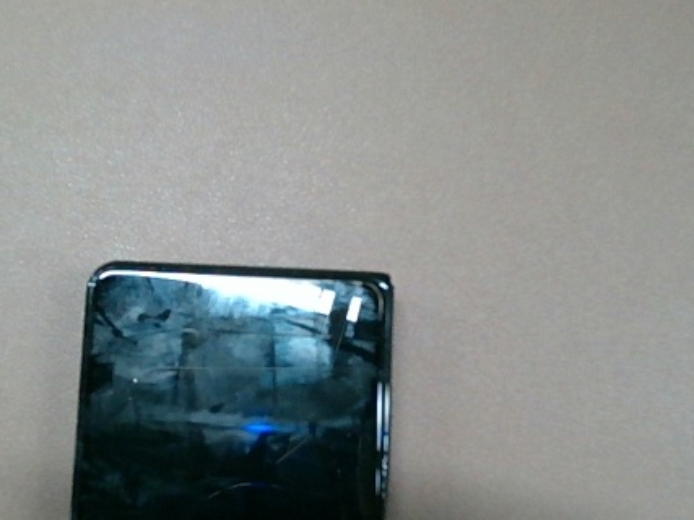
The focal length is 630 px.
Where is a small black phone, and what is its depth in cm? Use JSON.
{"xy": [231, 449], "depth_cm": 14.3}
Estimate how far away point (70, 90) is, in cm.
16.5
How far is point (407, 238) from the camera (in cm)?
16.1
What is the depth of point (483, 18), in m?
0.166
